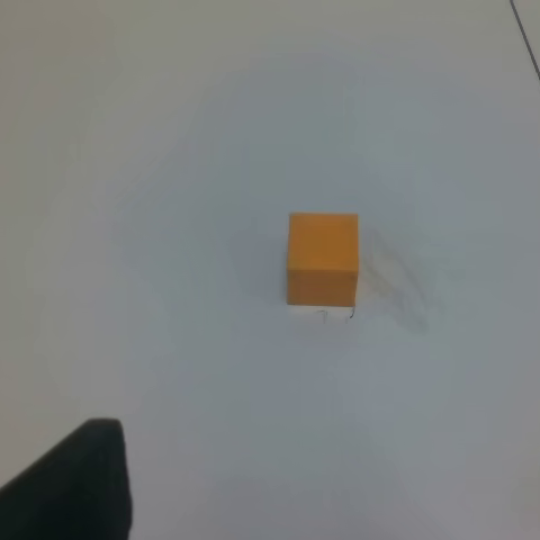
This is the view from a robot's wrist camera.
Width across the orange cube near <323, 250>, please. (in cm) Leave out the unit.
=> 3.7
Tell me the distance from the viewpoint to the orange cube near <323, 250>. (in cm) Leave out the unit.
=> 36.3
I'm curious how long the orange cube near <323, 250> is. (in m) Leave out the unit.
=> 0.054
